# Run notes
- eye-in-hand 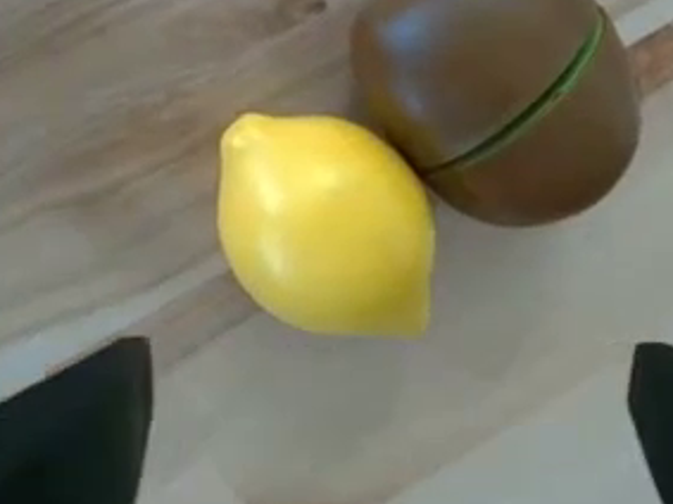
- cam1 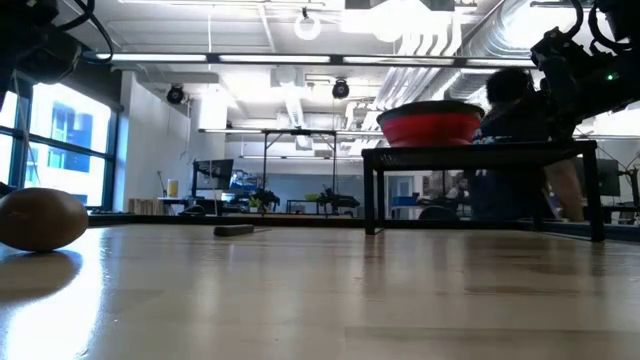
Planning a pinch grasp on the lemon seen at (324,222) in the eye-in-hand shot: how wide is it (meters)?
Roughly 0.043 meters.

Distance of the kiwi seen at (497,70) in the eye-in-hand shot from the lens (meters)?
Roughly 0.145 meters.

